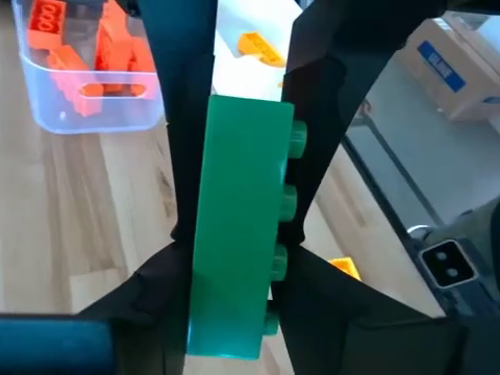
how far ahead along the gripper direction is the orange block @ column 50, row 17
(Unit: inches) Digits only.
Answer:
11.9
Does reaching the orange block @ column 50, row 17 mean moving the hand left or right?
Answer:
left
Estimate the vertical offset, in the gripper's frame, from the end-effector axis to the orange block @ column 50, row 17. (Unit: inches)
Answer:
up 4.2
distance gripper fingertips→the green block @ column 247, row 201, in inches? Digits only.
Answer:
1.2
